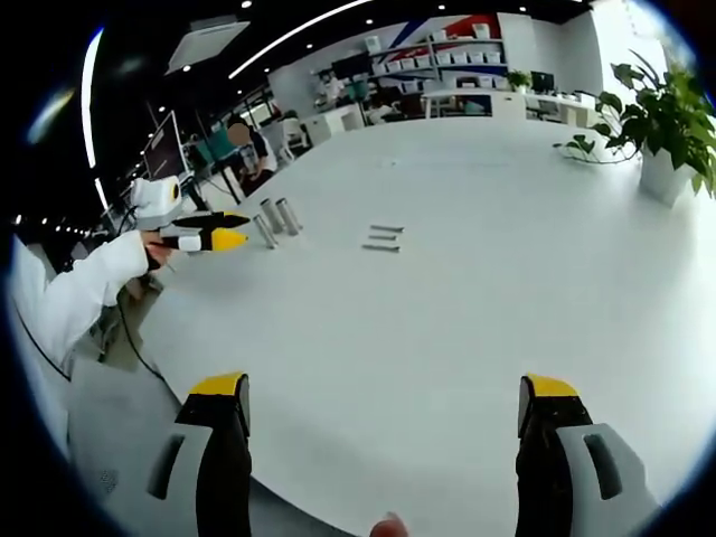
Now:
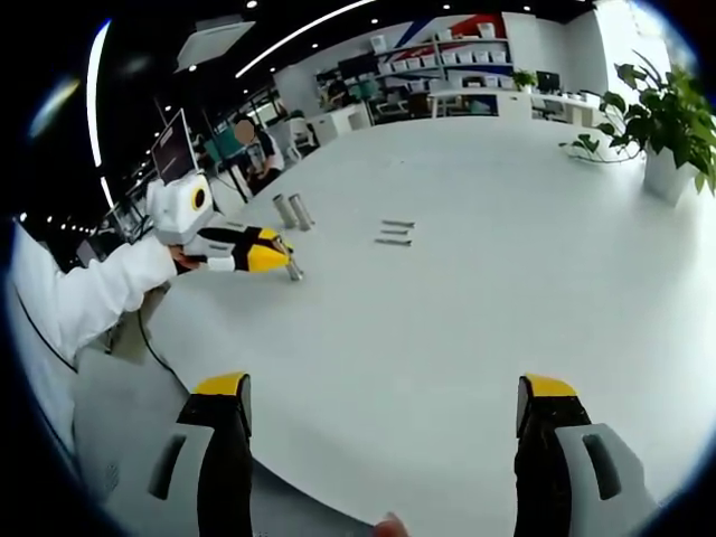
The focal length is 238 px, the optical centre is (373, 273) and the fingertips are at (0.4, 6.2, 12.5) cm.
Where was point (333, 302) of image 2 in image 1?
[322, 309]
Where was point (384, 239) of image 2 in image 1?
[373, 245]
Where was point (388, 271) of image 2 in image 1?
[377, 277]
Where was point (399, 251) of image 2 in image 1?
[389, 256]
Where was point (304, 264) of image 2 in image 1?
[294, 269]
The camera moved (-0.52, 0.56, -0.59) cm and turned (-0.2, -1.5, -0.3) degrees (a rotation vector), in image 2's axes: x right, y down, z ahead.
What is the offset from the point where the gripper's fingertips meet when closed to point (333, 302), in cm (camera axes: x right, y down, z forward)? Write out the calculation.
Match in image 1: (322, 309)
Lens distortion: small
Corrected for the turn = (322, 309) rotated by (0.2, 1.5, 0.3) degrees = (328, 308)
Shift in y = 308 - 302 = 6 px, too small to triangulate
Estimated depth: about 25.8 cm
Right of the camera = (x - centre x) * depth / focal length = (333 - 373) * 25.8 / 238 = -4.3 cm
Down from the camera = (y - centre y) * depth / focal length = (302 - 273) * 25.8 / 238 = 3.1 cm
From the fingertips = (right, down, depth) - fingertips = (-4.3, 3.1, 25.8) - (0.4, 6.2, 12.5) = (-4.7, -3.1, 13.3) cm
Is that point where the fingertips would close? no
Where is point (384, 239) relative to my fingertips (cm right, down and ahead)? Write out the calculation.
Match in image 1: (373, 245)
Lens distortion: small
Corrected for the turn = (373, 245) rotated by (0.2, 1.5, 0.3) degrees = (379, 244)
Shift in x = 379 - 384 = -5 px, too small to triangulate
Estimated depth: about 31.3 cm
Right of the camera = (x - centre x) * depth / focal length = (384 - 373) * 31.3 / 238 = 1.4 cm
Down from the camera = (y - centre y) * depth / focal length = (239 - 273) * 31.3 / 238 = -4.5 cm
From the fingertips = (right, down, depth) - fingertips = (1.4, -4.5, 31.3) - (0.4, 6.2, 12.5) = (1.0, -10.7, 18.8) cm
Is that point where the fingertips would close? no
